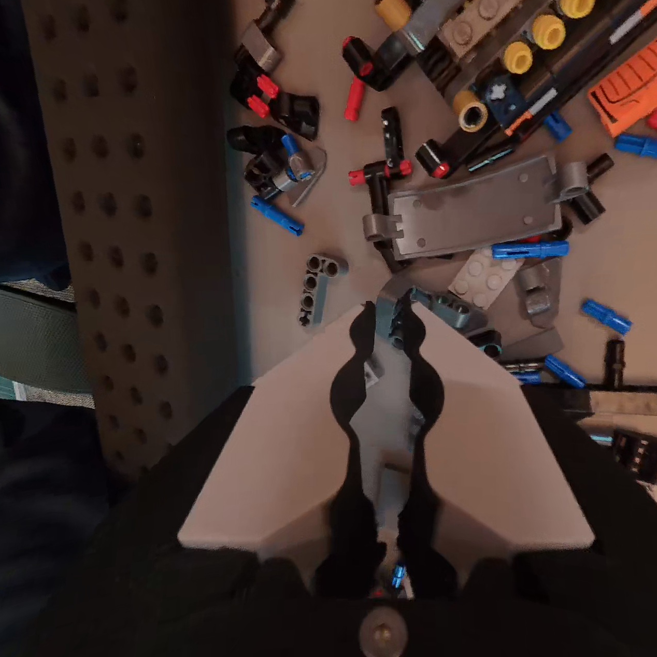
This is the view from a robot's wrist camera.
<question>what depth is point (227, 556) at
Options: 0.016m | 0.008m | 0.031m | 0.063m</question>
<answer>0.063m</answer>
<question>I need to know which is nearer the camera, point (75, 367) or point (398, 291).
Options: point (398, 291) | point (75, 367)</question>
<answer>point (398, 291)</answer>
<question>please estimate depth for point (307, 316)
Options: 0.087m | 0.043m | 0.021m | 0.176m</question>
<answer>0.176m</answer>
<question>Along the viewing direction, how far away is point (556, 397)?
Options: 0.135m | 0.074m | 0.023m | 0.041m</question>
<answer>0.135m</answer>
<question>What depth does the camera see point (435, 465) at?
Options: 0.035m | 0.073m | 0.150m | 0.311m</question>
<answer>0.073m</answer>
<question>Where along the depth axis is point (122, 270), counting from the camera?
Options: 0.198m | 0.104m</question>
<answer>0.198m</answer>
